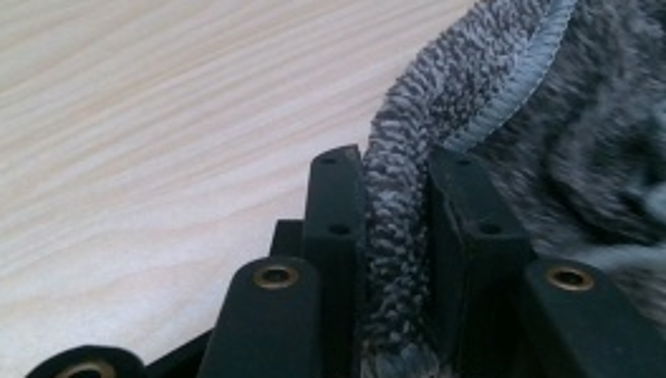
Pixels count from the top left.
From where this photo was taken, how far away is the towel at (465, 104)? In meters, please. 0.128 metres
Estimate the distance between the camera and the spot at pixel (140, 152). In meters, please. 0.194 metres
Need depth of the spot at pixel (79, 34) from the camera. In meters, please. 0.228 metres
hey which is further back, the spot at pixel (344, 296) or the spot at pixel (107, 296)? the spot at pixel (107, 296)
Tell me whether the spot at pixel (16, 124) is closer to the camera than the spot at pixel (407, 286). no
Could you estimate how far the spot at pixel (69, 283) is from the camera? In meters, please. 0.167 metres
